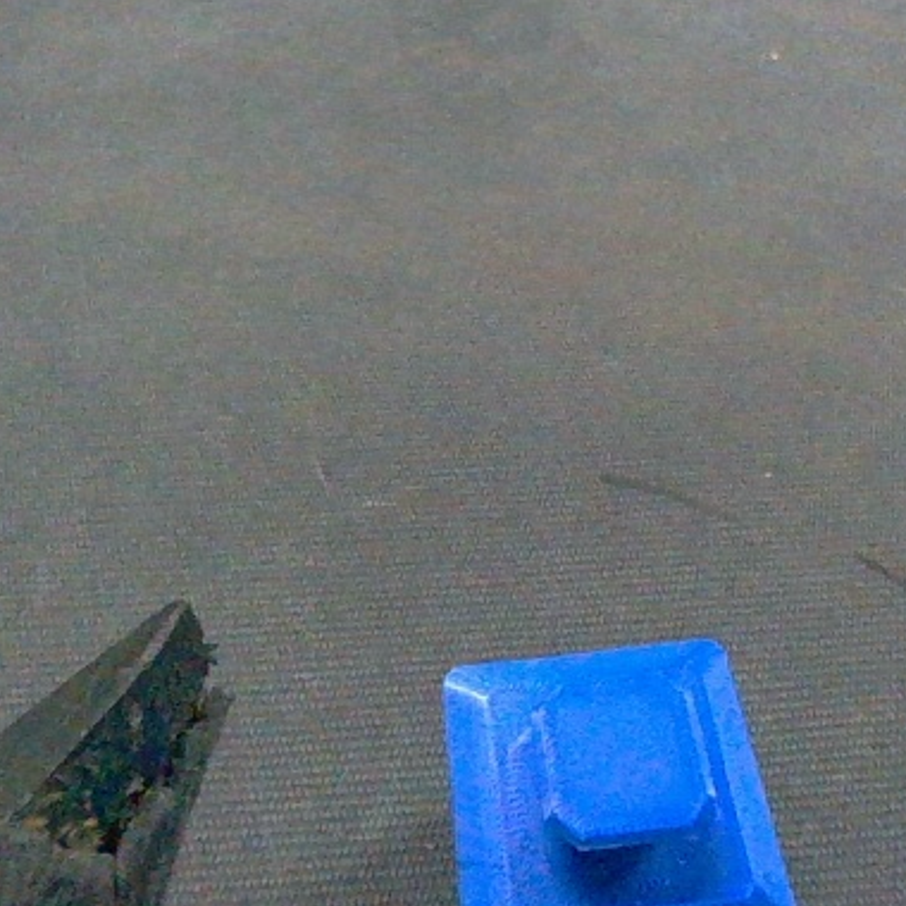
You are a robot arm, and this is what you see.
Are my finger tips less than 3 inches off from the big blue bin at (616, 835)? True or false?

true

